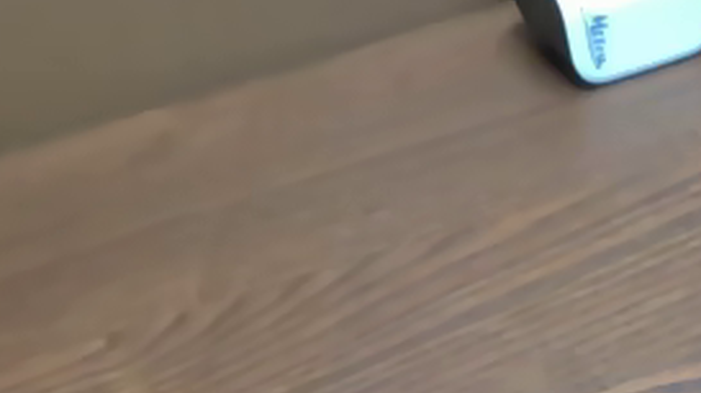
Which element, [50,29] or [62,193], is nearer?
[62,193]

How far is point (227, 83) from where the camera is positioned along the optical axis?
0.62 m

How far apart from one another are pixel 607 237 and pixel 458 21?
281 mm

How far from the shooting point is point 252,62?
2.038 ft

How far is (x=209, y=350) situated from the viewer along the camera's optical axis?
1.235 ft

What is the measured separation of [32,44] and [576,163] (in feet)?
1.29

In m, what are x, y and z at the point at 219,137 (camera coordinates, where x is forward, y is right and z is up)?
(0.550, -0.087, 0.039)

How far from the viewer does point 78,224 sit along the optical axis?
19.67 inches

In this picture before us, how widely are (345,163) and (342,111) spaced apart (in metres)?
0.06

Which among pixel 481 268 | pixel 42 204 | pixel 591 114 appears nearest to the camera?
pixel 481 268

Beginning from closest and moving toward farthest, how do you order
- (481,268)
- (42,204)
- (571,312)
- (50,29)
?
(571,312) → (481,268) → (42,204) → (50,29)

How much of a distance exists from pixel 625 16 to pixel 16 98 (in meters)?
0.43

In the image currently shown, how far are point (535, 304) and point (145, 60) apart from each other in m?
0.38

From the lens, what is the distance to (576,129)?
0.45 metres

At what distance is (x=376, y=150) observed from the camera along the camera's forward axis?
1.595 feet

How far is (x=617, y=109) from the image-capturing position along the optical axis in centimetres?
46.0

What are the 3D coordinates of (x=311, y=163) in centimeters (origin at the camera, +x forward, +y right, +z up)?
(49.4, -2.3, 2.0)

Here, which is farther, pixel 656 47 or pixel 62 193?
pixel 62 193

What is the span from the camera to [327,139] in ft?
1.67

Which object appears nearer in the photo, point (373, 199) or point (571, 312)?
point (571, 312)

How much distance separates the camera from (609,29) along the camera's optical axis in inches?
18.43

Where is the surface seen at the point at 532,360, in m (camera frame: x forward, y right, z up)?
(0.326, 0.070, -0.063)

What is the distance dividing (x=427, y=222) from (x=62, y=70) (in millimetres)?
329
